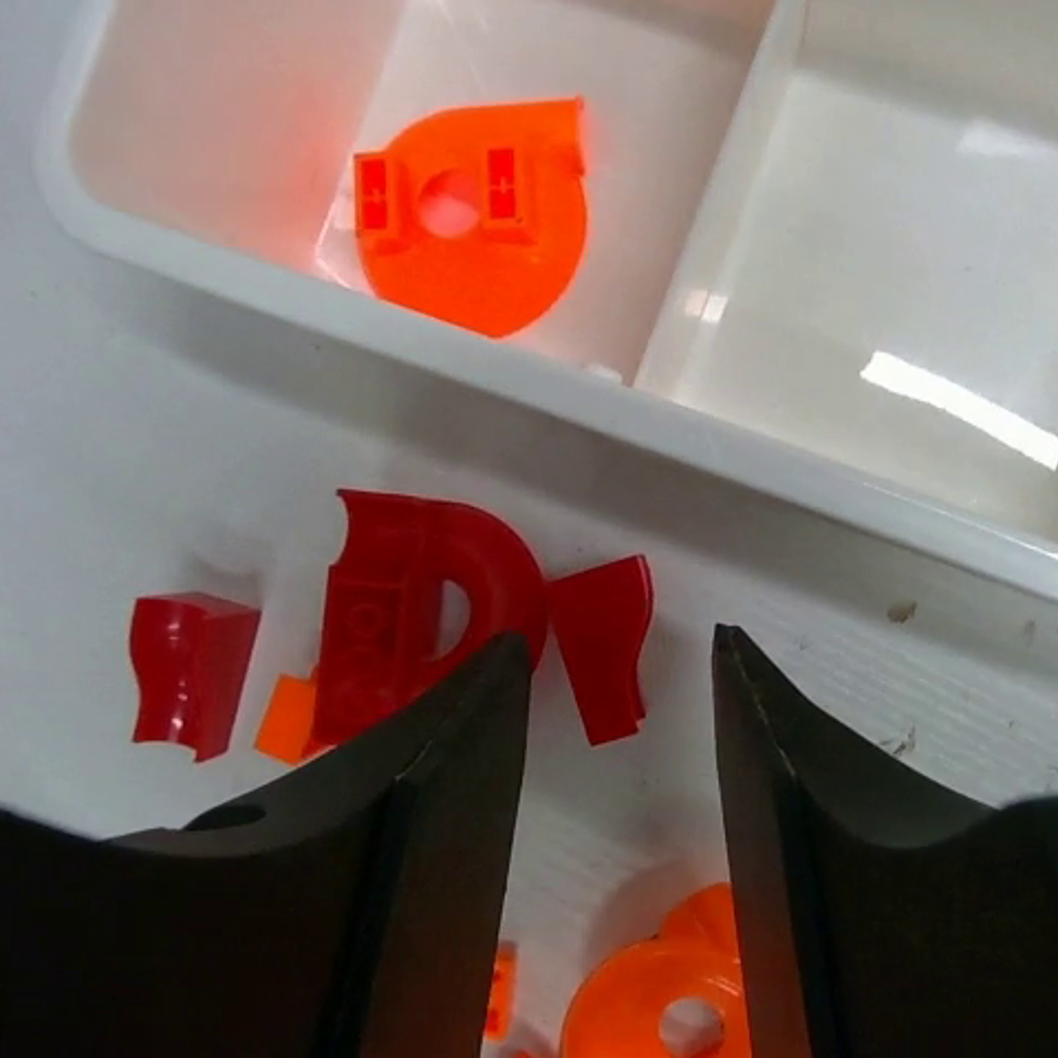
**Question:** What is the depth value of the long white tray (meters)?
**Answer:** 0.109 metres.

**Question:** What's the real length of the small red brick, longest dimension (meters)?
**Answer:** 0.031 metres.

**Question:** i need the depth for the worktop
(Unit: meters)
**Answer:** 0.187 metres.

**Question:** What is the depth value of the small red brick (meters)?
**Answer:** 0.172 metres.

